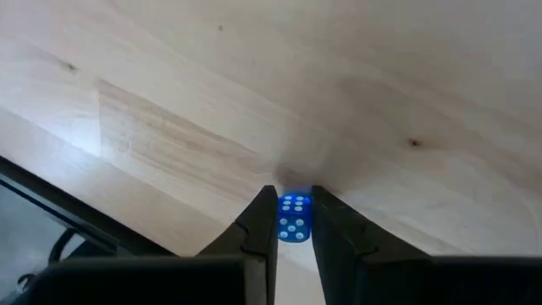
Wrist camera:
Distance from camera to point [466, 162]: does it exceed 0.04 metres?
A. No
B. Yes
B
